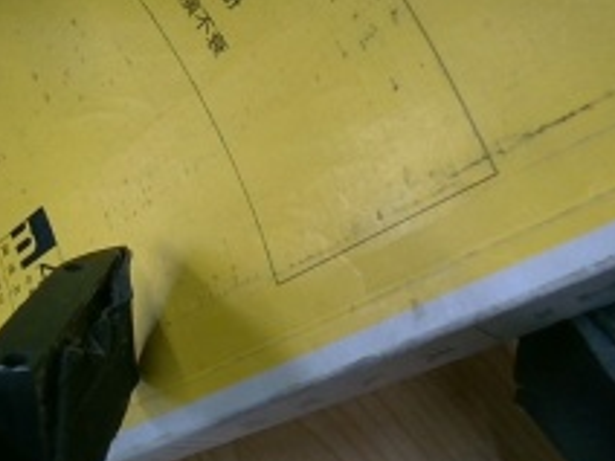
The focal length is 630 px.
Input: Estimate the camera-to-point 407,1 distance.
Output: 0.101 meters
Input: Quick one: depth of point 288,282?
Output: 0.107 meters
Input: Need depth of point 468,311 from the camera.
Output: 0.089 meters
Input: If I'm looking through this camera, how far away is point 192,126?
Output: 0.122 meters
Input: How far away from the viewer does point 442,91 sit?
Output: 0.098 meters
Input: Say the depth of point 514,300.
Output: 0.086 meters
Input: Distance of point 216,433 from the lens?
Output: 0.111 meters
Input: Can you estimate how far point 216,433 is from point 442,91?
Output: 0.069 meters
